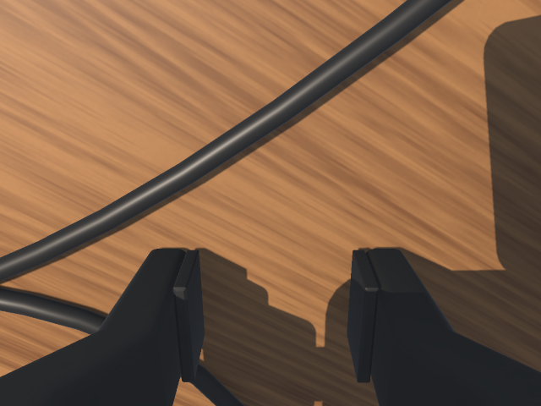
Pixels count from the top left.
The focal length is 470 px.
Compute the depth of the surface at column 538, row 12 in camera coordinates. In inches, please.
3.1 inches
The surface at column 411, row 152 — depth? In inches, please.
3.5 inches
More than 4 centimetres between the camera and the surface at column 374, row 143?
Yes
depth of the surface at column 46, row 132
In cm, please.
8.6 centimetres
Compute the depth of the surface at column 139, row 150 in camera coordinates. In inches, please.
3.4 inches
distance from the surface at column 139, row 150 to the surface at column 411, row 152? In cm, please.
5.1 centimetres
